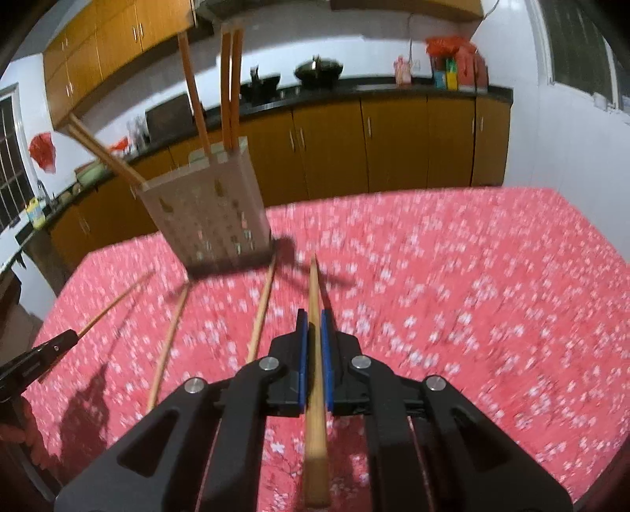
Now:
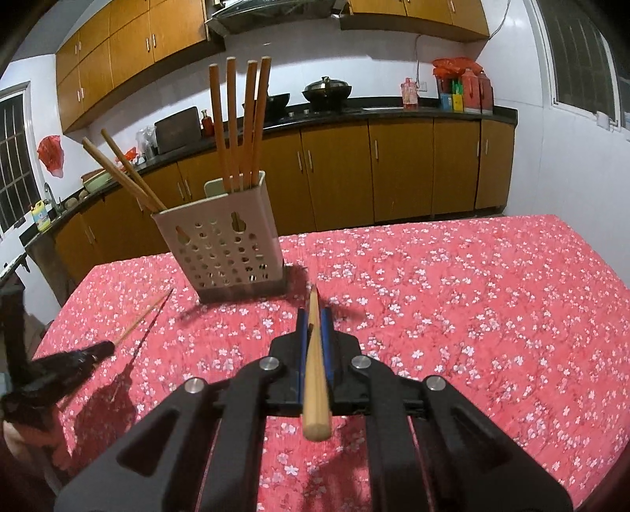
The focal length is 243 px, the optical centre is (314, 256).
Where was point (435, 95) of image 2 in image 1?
[429, 73]
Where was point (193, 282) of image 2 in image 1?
[181, 258]
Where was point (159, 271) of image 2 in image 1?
[149, 252]
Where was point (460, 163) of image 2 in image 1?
[455, 140]
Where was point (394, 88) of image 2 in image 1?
[387, 67]
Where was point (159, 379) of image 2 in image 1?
[147, 357]
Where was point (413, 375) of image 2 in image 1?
[407, 345]
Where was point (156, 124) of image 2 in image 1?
[147, 113]
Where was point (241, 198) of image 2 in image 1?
[222, 166]
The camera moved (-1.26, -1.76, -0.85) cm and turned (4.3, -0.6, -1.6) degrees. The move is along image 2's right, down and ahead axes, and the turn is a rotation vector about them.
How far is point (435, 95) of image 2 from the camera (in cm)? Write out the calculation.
In image 1: (429, 73)
Lens distortion: too large to triangulate
Estimated depth ≈ 150.0 cm
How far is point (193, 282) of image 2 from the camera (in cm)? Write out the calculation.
In image 1: (181, 258)
Lens distortion: too large to triangulate
Estimated depth ≈ 29.3 cm
